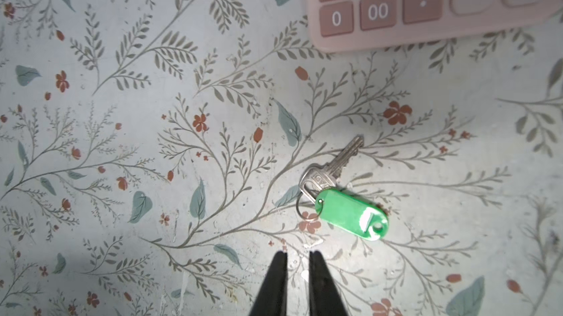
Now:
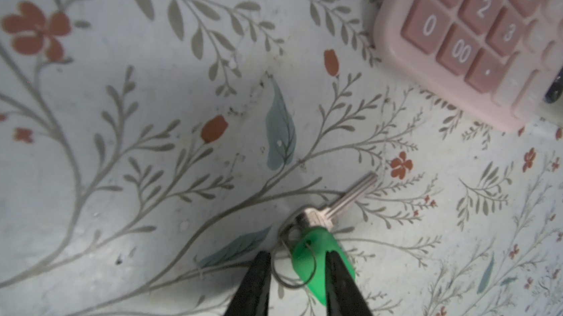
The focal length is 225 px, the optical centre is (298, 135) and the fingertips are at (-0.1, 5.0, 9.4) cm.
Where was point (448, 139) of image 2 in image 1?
[448, 69]
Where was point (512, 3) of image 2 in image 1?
out of view
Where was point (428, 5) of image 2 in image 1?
[329, 8]
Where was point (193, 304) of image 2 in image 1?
[280, 227]
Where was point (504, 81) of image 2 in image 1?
out of view
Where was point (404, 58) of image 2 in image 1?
[334, 46]
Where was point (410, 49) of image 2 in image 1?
[336, 38]
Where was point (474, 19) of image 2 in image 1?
out of view
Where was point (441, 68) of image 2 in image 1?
[373, 31]
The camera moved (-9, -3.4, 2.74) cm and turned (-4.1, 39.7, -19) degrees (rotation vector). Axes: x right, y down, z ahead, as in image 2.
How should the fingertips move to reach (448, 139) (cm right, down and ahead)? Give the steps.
Same point in image 1: (448, 69)
Lens distortion: small
Without the rotation = (448, 69) rotated by (4.1, -39.7, 19) degrees = (290, 85)
Parallax in x = 290 - 448 = -158 px
Pixels from centre = 290 - 298 = -8 px
Depth = (focal length * move right - pixels from centre * move ahead) / parallax = (225 * (-9) - (-8) * 2.74) / (-158) = (-2025 - (-21.92)) / (-158) = -2003.08 / (-158) = 12.7 cm
Right of the camera = (x - centre x) * depth / focal length = (448 - 298) * 12.7 / 225 = 8.5 cm
Down from the camera = (y - centre y) * depth / focal length = (139 - 135) * 12.7 / 225 = 0.2 cm
From the fingertips = (right, down, depth) - fingertips = (8.5, 0.2, 12.7) - (-0.1, 5.0, 9.4) = (8.6, -4.8, 3.3) cm
Would the fingertips close on that exact spot? no
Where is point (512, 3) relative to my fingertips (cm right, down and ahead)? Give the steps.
Same point in image 1: out of view, so can't triangulate
Estimated depth ≈ 9.6 cm
Right of the camera ≈ 9.1 cm
Down from the camera ≈ -5.3 cm
From the fingertips = (right, down, depth) - fingertips = (9.1, -5.3, 9.6) - (-0.1, 5.0, 9.4) = (9.2, -10.3, 0.2) cm
Would the fingertips close on that exact spot? no
